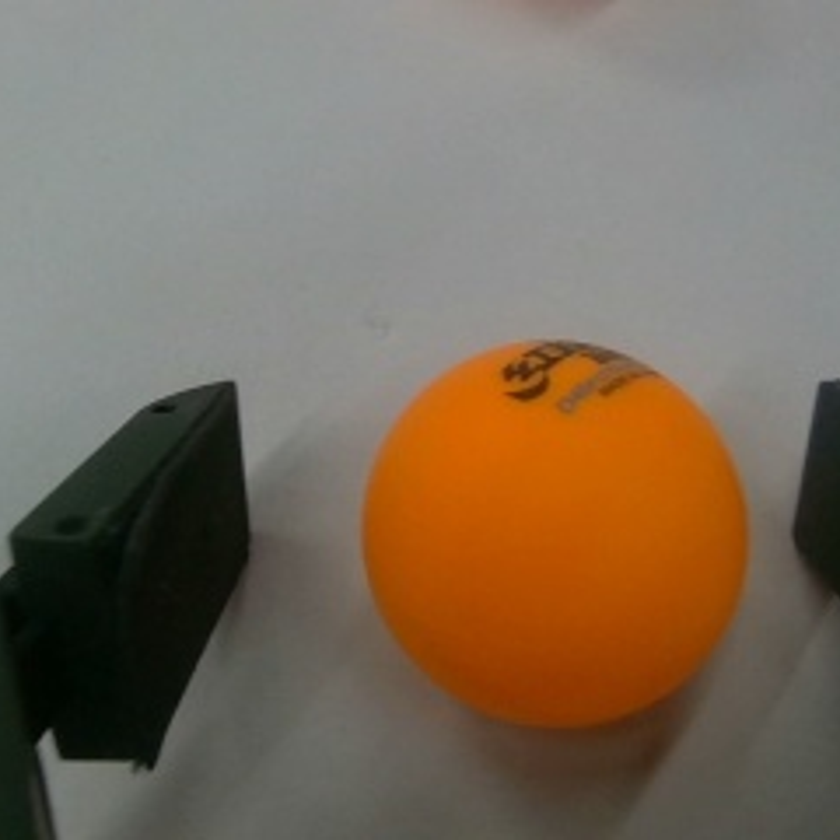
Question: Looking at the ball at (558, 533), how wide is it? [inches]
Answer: Around 1.5 in, I'd say.

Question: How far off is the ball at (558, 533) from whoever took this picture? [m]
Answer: I'd estimate 0.066 m.

